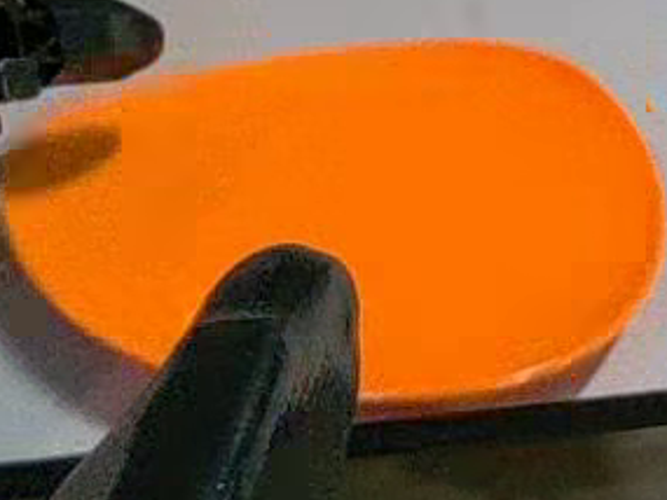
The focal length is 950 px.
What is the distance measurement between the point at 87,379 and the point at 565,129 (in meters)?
0.191

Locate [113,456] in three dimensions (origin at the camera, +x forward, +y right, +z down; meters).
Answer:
(0.067, -0.014, 0.014)

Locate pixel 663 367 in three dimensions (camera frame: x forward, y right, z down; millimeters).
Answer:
(261, 94, 34)

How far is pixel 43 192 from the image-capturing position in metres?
0.354

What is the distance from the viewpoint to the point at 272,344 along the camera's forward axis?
0.243 feet

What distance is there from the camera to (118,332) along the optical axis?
295 millimetres

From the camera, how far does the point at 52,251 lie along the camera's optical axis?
1.075 ft

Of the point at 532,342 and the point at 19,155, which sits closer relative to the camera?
the point at 532,342

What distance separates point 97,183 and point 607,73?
21.8 centimetres

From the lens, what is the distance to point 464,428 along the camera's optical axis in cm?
26.5

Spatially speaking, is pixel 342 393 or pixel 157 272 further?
pixel 157 272

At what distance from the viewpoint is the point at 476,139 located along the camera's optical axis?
0.365m

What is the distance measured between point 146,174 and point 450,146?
114 millimetres

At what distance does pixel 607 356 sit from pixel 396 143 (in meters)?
0.135

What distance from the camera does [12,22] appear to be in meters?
0.298

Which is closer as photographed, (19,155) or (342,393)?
(342,393)

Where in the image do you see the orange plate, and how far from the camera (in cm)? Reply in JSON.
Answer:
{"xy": [380, 190], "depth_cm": 35.0}

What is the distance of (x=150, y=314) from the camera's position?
11.95 inches
